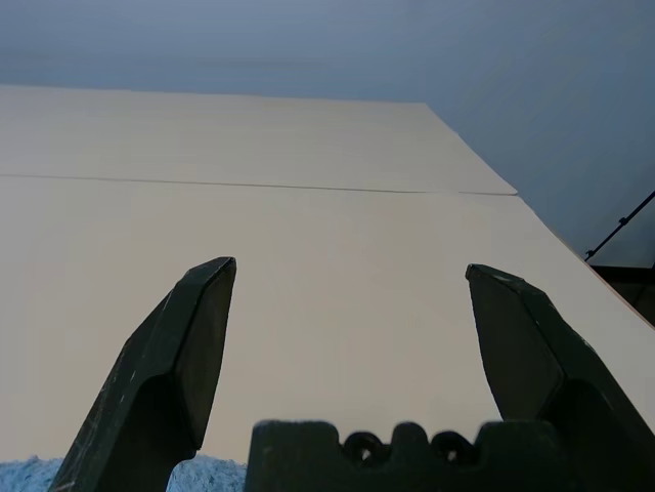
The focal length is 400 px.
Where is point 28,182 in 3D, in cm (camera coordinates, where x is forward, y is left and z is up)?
(44.6, 32.9, 7.0)

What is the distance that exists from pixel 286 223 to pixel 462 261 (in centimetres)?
17.5

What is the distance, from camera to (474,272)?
0.390ft

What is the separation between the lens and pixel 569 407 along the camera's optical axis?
3.10 inches

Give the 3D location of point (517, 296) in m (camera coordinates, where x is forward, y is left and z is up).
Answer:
(0.096, -0.047, -0.012)

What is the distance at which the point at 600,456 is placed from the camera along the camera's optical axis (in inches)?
2.80

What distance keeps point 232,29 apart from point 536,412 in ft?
2.918

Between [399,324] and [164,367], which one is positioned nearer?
[164,367]

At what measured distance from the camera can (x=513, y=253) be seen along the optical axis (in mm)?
382

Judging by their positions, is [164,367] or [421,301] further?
[421,301]

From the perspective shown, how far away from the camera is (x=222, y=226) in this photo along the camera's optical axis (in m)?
0.397

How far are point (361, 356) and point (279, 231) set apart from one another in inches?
6.93

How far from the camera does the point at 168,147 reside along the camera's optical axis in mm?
562

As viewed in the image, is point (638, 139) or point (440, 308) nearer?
point (440, 308)

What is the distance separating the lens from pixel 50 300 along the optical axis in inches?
11.68

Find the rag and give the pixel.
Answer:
(22, 476)

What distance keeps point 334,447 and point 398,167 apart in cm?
52.1

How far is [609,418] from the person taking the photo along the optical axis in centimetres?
7.0
